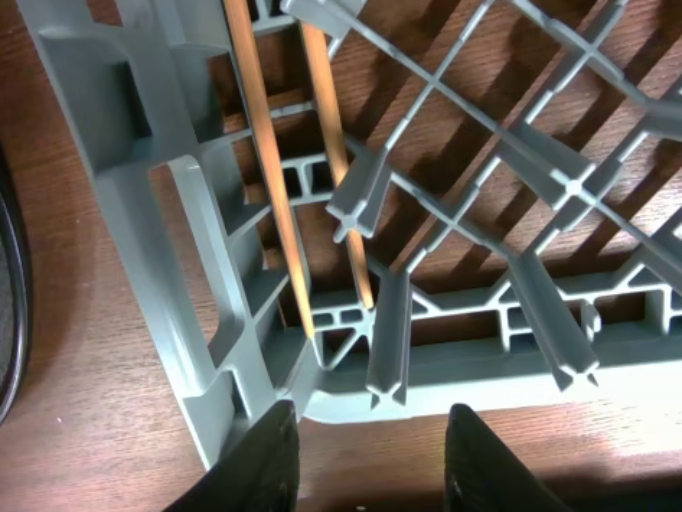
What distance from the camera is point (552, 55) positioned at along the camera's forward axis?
176 mm

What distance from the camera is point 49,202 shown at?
0.775ft

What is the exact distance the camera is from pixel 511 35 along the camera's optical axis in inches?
6.91

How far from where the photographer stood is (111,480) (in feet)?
1.00

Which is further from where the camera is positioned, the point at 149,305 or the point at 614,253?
the point at 614,253

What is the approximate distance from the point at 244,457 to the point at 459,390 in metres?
0.15

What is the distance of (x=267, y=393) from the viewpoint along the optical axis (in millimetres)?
174

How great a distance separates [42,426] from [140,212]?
0.835 ft

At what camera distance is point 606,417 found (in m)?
0.23

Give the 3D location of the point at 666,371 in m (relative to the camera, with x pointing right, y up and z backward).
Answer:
(0.136, -0.048, -0.187)

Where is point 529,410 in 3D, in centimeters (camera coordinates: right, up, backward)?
(9.9, -8.0, -23.8)

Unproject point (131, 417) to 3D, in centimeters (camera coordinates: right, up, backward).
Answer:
(-12.4, -9.6, -28.3)

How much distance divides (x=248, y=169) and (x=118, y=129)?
3.55 inches

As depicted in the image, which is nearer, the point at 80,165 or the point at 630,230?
the point at 630,230

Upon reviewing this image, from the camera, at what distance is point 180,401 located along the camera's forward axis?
13.5 cm

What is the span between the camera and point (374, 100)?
0.631 feet

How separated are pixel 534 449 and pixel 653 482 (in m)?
0.07

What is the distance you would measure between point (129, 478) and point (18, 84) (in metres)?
0.23

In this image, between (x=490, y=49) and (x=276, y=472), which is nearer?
(x=276, y=472)

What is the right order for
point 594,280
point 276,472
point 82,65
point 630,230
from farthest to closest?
point 594,280
point 630,230
point 82,65
point 276,472

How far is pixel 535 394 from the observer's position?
199 millimetres

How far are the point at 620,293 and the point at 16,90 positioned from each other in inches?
11.34

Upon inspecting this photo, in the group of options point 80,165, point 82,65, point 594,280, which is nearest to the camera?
point 82,65
